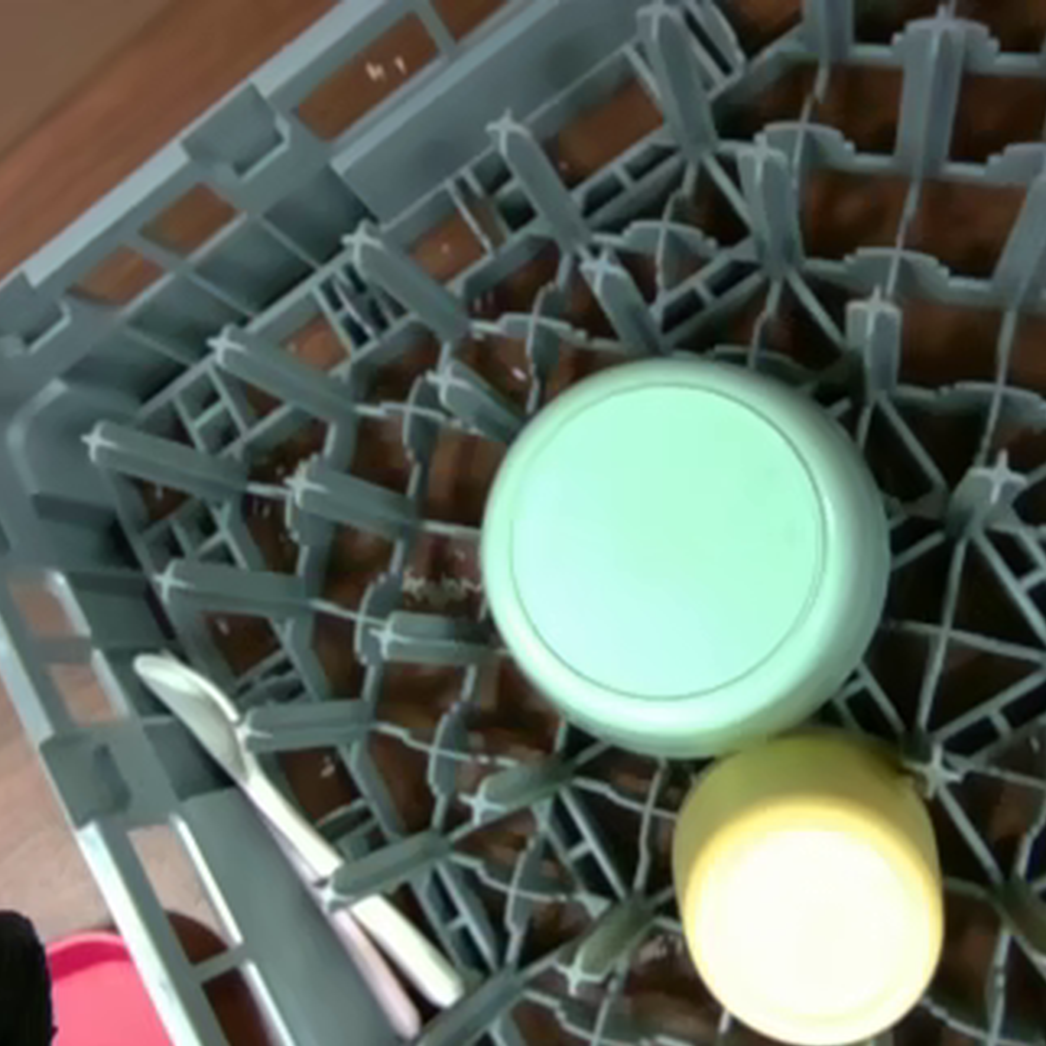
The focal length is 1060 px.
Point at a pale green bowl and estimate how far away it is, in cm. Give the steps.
Location: (683, 550)
Endpoints: (482, 558), (885, 558)
Size in pixels = 885 - 482 = 403 px
Actual size ≈ 10.6 cm
Depth = focal length · actual size / size in pixels = 1060 · 10.6 / 403 = 27.9 cm
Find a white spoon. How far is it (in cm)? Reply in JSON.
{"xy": [186, 693], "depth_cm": 35.4}
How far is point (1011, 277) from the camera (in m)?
0.316
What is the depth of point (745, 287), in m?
0.356
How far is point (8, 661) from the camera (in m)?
0.323
